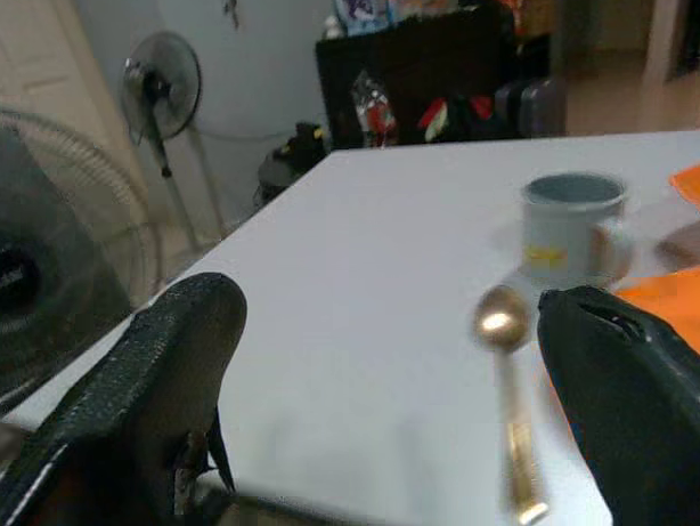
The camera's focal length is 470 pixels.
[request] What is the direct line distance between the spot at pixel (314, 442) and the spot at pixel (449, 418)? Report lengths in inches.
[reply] 3.6 in
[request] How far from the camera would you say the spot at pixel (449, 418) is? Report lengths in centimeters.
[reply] 30.2 cm
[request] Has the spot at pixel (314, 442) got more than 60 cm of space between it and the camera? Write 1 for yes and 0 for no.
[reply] 0
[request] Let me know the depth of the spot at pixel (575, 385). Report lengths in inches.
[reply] 3.4 in
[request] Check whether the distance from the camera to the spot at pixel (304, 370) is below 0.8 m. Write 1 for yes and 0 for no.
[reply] 1
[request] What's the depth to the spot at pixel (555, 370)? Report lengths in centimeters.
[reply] 9.5 cm
